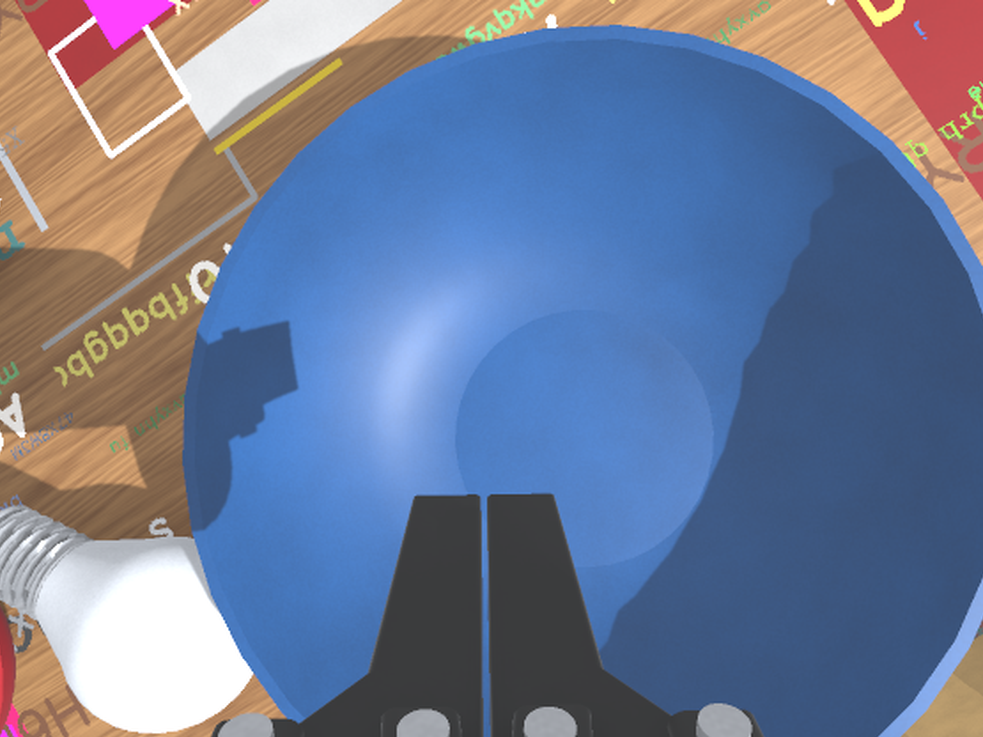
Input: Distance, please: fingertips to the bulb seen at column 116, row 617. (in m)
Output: The gap is 0.125 meters.
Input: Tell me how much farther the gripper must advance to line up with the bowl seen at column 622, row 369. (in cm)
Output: Something like 10.9 centimeters.
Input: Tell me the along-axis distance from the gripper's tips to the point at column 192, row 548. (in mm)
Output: Around 84 millimeters forward.
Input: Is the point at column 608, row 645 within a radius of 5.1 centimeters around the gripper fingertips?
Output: no
